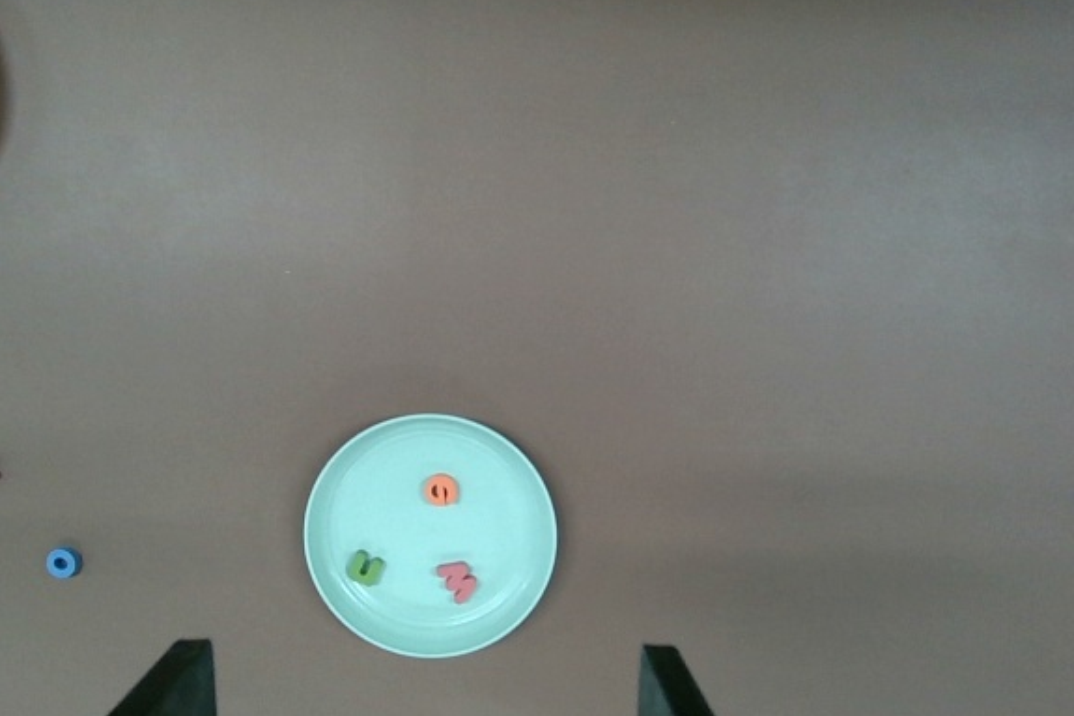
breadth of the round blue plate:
197 millimeters
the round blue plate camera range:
583 millimeters
